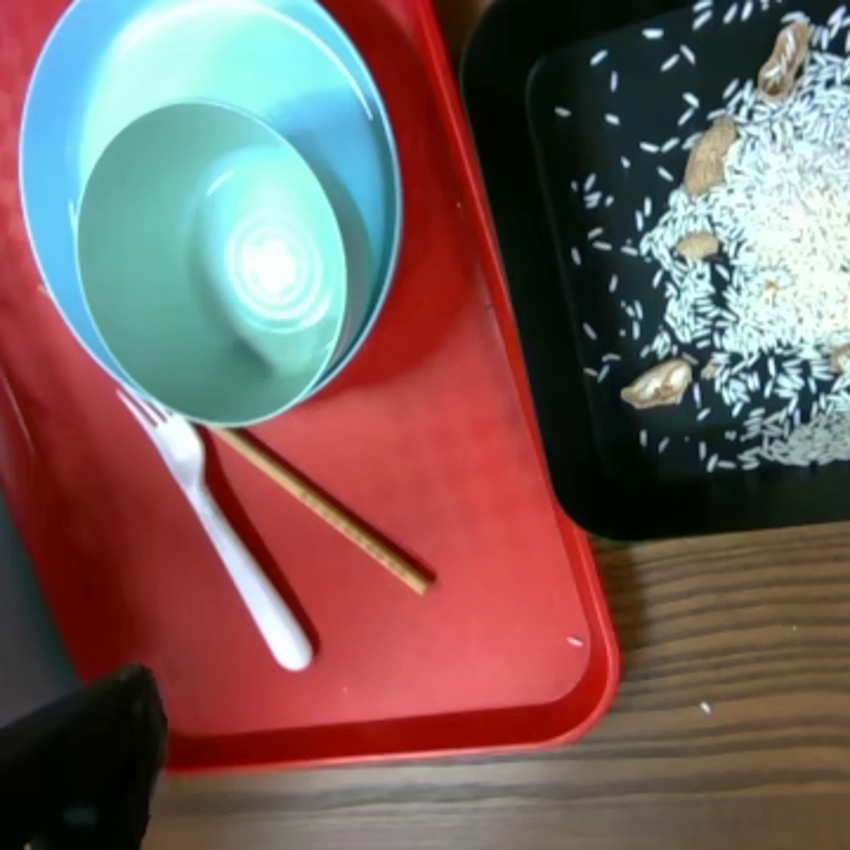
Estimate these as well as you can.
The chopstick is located 28.2 centimeters from the end effector's fingertips.
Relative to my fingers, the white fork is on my left.
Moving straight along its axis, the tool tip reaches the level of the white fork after 25.4 centimeters.
